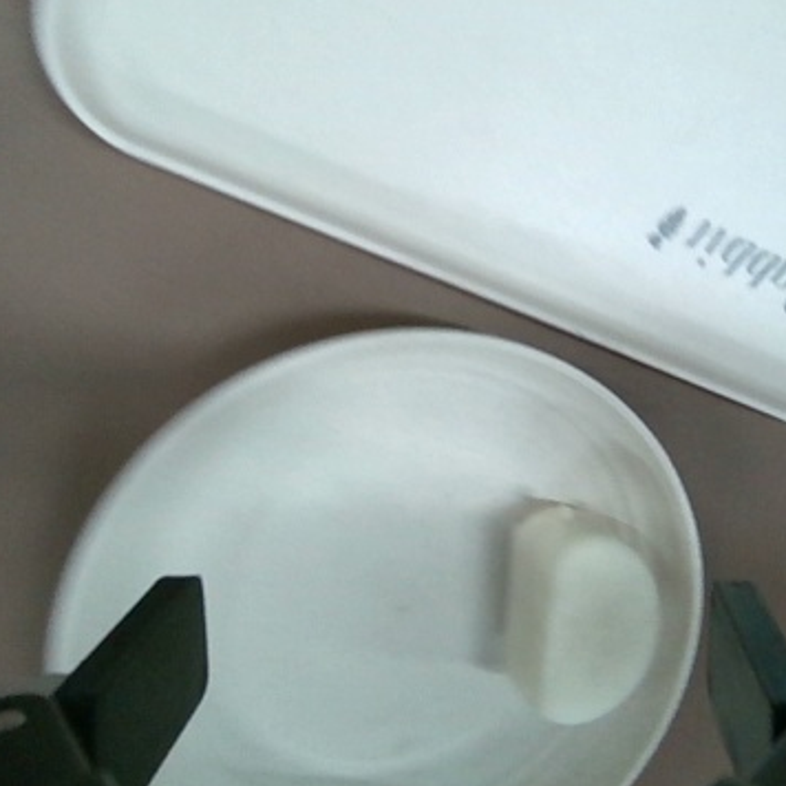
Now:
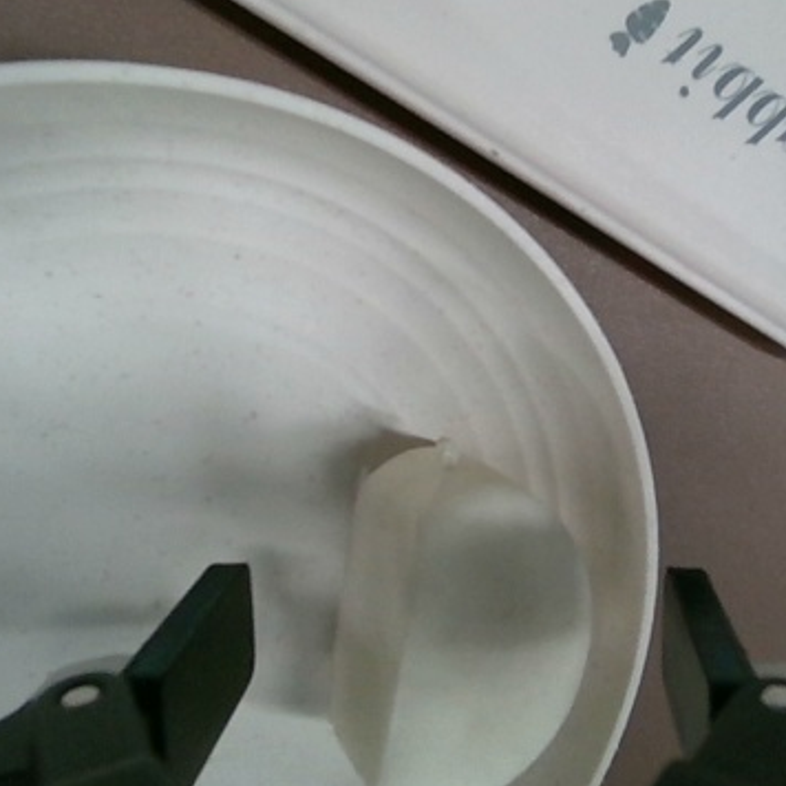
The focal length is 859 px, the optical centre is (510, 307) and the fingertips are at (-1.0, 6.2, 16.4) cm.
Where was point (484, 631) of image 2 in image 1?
[593, 619]
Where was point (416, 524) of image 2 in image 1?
[550, 559]
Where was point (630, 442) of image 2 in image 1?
[677, 499]
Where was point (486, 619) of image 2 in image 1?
[594, 612]
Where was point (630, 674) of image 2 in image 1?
[688, 640]
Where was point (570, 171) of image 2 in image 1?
[628, 327]
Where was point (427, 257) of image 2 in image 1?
[542, 398]
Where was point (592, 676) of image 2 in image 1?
[663, 642]
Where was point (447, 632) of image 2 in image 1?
[572, 620]
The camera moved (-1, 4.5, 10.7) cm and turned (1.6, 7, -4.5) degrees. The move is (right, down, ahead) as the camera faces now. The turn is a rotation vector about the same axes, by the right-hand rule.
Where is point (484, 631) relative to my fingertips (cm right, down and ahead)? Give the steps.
In image 1: (593, 619)
Lens distortion: small
Without the rotation = (593, 619) rotated by (-1.6, -7, 4.5) degrees = (462, 647)
Disparity in x = 462 - 484 = -22 px
Pixels from centre = 462 - 510 = -48 px
Depth = (focal length * move right - pixels from centre * move ahead) / disparity = (859 * (-1) - (-48) * 10.7) / (-22) = (-859 - (-513.6)) / (-22) = -345.4 / (-22) = 15.7 cm
Right of the camera = (x - centre x) * depth / focal length = (484 - 510) * 15.7 / 859 = -0.5 cm
Down from the camera = (y - centre y) * depth / focal length = (631 - 307) * 15.7 / 859 = 5.9 cm
Offset = (right, down, depth) - fingertips = (-0.5, 5.9, 15.7) - (-1.0, 6.2, 16.4) = (0.5, -0.3, -0.7) cm
Would closing now pinch that exact spot? yes
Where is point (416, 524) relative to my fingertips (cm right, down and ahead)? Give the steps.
In image 1: (550, 559)
Lens distortion: small
Without the rotation = (550, 559) rotated by (-1.6, -7, 4.5) degrees = (424, 584)
Disparity in y = 584 - 524 = 60 px
Pixels from centre = 584 - 307 = 277 px
Depth = (focal length * move down - pixels from centre * move ahead) / disparity = (859 * 4.5 - 277 * 10.7) / 60 = (3865.5 - 2963.9) / 60 = 901.6 / 60 = 15.0 cm
Right of the camera = (x - centre x) * depth / focal length = (416 - 510) * 15.0 / 859 = -1.6 cm
Down from the camera = (y - centre y) * depth / focal length = (524 - 307) * 15.0 / 859 = 3.8 cm
Offset = (right, down, depth) - fingertips = (-1.6, 3.8, 15.0) - (-1.0, 6.2, 16.4) = (-0.6, -2.4, -1.4) cm
Would closing now pinch that exact spot? no
